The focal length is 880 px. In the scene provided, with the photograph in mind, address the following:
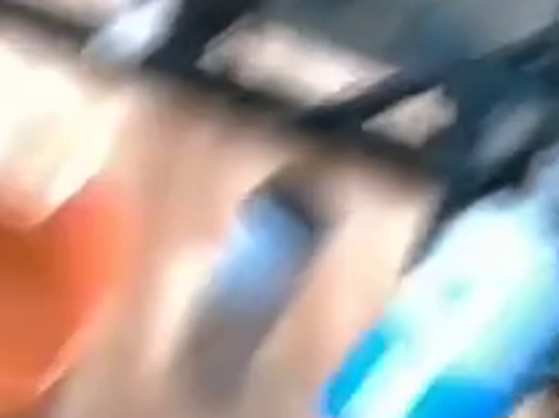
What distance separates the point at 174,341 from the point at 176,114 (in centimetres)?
28.0

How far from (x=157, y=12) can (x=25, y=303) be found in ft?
1.401

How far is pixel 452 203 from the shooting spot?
0.381m

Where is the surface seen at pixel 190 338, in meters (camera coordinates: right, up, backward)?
(-0.062, -0.087, -0.606)

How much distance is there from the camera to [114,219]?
0.536 metres

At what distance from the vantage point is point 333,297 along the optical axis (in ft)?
2.440

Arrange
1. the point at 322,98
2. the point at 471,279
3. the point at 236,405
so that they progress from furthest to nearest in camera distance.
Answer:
the point at 322,98 → the point at 236,405 → the point at 471,279

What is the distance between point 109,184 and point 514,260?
0.450 m

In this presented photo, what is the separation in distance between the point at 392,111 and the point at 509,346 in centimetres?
54.8

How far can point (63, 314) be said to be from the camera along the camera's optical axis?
0.586 meters

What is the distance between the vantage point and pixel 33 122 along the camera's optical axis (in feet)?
2.469

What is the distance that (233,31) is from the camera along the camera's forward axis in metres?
0.829

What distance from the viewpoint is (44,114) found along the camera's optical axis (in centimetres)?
76.7

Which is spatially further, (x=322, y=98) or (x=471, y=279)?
(x=322, y=98)

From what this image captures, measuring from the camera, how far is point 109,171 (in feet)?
2.451

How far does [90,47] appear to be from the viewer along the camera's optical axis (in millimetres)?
846

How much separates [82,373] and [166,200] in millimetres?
203

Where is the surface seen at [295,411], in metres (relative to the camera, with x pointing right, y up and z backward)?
(0.010, -0.142, -0.638)

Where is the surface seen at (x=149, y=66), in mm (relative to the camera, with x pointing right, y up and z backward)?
(-132, 145, -872)

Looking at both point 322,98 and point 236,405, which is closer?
point 236,405

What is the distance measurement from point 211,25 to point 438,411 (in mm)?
541

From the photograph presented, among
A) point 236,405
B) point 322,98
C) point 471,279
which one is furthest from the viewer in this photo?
point 322,98
